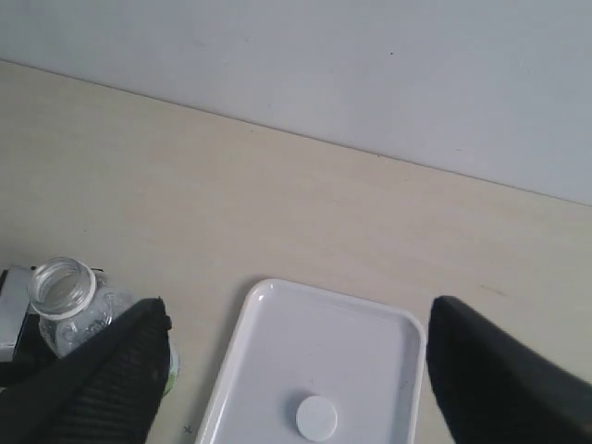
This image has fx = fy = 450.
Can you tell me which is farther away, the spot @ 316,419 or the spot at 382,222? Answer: spot at 382,222
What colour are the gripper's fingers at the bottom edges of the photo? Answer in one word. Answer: Black
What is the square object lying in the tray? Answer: It's round, not square
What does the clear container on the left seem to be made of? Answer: Clear plastic or glass
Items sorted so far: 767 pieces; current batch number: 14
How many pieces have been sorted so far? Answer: So far, 767 pieces have been sorted.
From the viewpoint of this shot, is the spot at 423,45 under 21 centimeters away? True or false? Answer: False
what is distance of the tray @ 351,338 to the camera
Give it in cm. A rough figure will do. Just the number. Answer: 49
